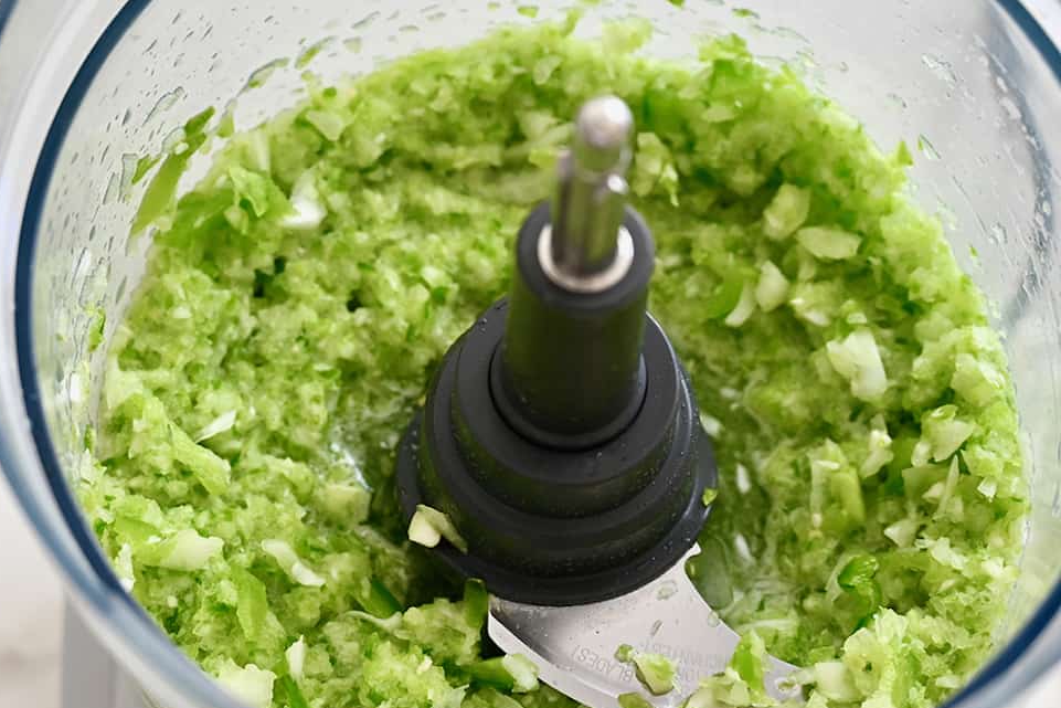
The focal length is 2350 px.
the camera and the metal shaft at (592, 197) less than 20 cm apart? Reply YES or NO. NO
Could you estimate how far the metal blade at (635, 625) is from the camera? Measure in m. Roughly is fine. 0.40 m, roughly.
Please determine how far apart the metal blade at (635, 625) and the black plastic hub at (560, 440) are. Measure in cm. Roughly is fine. Roughly 5 cm in a straight line.
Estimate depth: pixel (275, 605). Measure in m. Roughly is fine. Around 0.39 m.
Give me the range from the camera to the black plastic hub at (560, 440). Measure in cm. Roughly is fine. Approximately 37 cm.
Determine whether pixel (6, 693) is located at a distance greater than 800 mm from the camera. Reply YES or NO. NO
